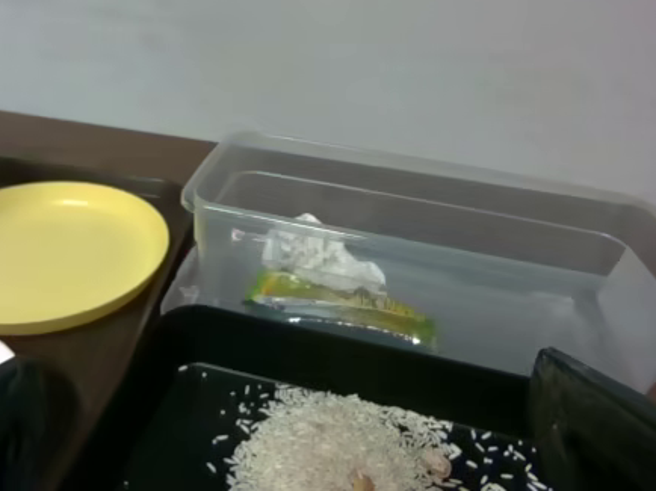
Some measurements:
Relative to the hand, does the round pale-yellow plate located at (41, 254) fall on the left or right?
Left.
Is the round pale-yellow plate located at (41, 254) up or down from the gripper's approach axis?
Down.
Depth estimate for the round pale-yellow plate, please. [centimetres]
Roughly 38.3 cm.
